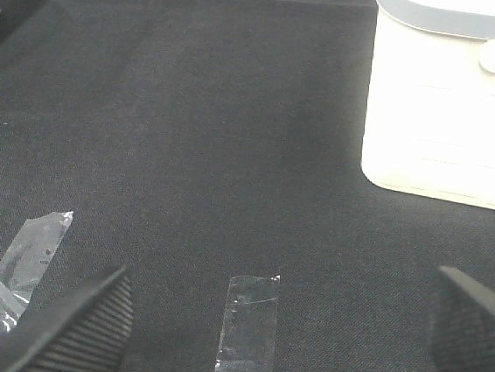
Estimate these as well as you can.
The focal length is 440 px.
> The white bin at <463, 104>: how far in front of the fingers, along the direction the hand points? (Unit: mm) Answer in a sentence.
Ignoring sideways offset, the white bin at <463, 104> is ahead of the fingertips along the tool axis by 233 mm.
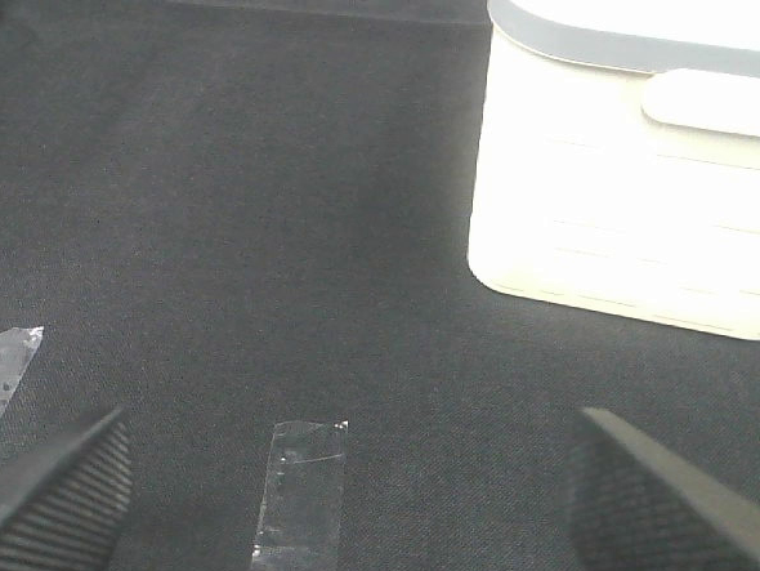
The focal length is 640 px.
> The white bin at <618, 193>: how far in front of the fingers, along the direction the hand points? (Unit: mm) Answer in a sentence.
Ignoring sideways offset, the white bin at <618, 193> is ahead of the fingertips along the tool axis by 241 mm.
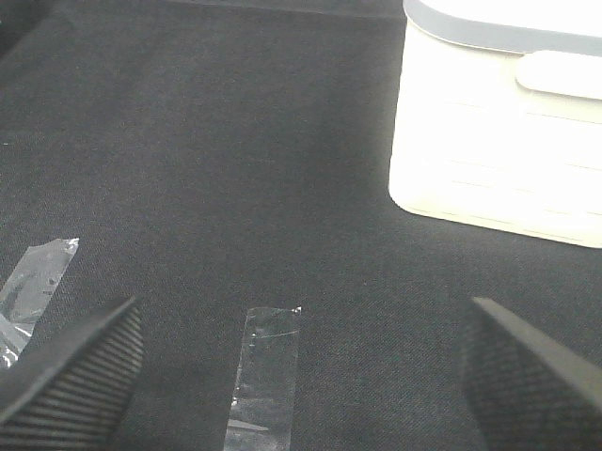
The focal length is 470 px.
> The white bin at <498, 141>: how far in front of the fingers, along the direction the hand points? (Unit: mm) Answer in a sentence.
Ignoring sideways offset, the white bin at <498, 141> is ahead of the fingertips along the tool axis by 241 mm.
